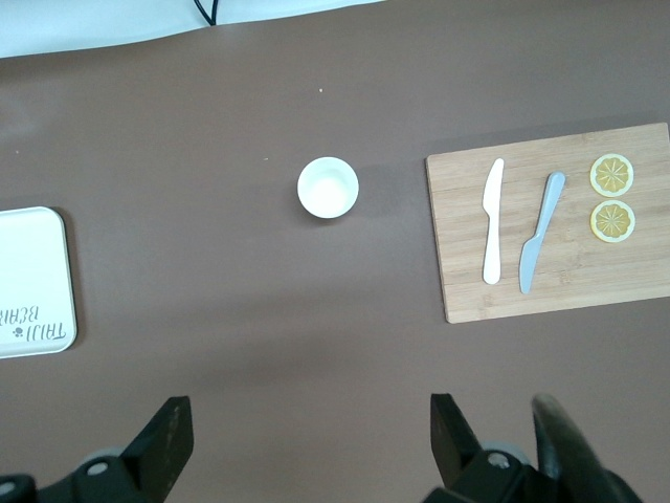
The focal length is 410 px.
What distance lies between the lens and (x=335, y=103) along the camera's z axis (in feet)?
1.922

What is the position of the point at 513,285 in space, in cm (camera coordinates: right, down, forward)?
(24.6, 4.5, 56.3)

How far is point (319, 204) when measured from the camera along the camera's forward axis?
1.873 feet

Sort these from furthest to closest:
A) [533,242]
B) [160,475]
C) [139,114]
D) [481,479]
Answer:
[139,114]
[533,242]
[160,475]
[481,479]

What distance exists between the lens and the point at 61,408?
2.014 feet

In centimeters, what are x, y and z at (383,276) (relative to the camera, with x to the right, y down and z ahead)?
(6.6, 3.3, 58.6)

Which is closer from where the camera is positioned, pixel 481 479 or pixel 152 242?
pixel 481 479

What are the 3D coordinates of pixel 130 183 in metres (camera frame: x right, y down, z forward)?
(-0.310, -0.104, 0.603)

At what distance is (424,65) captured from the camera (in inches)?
22.75

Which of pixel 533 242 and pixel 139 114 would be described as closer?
pixel 533 242

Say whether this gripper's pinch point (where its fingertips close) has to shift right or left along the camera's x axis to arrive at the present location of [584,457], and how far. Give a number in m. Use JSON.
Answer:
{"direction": "right", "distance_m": 0.071}

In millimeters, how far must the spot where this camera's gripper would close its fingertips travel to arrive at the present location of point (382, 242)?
435

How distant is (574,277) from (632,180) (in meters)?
0.154

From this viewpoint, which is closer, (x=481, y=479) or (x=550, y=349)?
(x=481, y=479)

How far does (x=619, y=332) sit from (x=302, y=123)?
54.3 cm

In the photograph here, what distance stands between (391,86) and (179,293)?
43.4cm

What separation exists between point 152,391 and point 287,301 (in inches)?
9.76

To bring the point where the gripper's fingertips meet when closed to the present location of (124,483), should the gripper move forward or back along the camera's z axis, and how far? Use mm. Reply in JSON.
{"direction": "back", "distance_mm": 67}

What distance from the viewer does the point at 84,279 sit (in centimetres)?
60.9

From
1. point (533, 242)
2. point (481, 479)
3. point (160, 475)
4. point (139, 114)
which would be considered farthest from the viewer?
point (139, 114)

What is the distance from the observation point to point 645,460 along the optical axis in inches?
22.38

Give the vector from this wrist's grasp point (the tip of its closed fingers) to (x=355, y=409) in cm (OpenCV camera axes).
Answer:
(3.7, 16.8, 42.6)

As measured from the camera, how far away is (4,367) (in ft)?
2.025

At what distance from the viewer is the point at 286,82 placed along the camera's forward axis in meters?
0.589

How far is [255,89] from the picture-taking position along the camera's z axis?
1.939ft

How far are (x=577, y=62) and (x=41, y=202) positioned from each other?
81.3 centimetres

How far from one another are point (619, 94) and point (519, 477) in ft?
2.121
